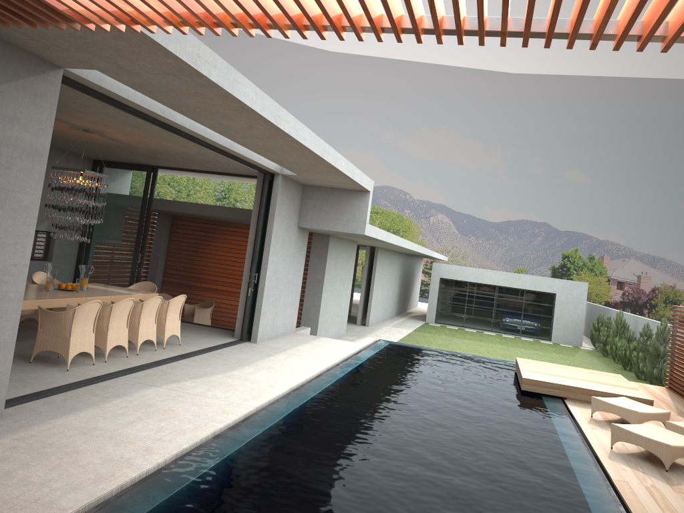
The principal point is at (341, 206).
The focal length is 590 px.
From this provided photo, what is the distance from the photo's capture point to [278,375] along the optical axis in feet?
28.5

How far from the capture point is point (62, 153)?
1243 centimetres

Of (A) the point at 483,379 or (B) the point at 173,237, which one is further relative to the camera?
(B) the point at 173,237

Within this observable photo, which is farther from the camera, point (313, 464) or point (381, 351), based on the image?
point (381, 351)

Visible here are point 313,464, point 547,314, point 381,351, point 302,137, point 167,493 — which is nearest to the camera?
point 167,493

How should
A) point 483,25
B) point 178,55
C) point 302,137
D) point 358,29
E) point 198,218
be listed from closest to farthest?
point 483,25 → point 358,29 → point 178,55 → point 302,137 → point 198,218

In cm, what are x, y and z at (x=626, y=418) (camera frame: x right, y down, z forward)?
(393, 292, 815)

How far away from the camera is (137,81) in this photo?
5.72m

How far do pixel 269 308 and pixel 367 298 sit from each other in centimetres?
1155

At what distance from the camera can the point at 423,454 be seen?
19.4ft

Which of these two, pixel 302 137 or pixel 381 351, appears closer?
pixel 302 137

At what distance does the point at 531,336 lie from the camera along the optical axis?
26239 millimetres

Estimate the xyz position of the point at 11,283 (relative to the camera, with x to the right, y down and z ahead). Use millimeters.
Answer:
(-2952, 683, 5264)

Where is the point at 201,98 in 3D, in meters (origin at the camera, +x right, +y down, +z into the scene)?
(-1.45, -1.12, 6.09)

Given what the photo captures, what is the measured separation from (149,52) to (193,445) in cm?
346

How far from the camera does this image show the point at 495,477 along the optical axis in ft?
18.1

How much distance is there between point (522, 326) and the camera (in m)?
26.4

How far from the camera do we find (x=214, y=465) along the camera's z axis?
4905 mm

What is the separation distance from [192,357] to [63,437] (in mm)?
4030

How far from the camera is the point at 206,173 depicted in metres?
12.7

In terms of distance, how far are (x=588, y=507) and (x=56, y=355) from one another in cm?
666

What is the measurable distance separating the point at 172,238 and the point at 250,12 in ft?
47.5

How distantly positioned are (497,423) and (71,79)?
21.1ft
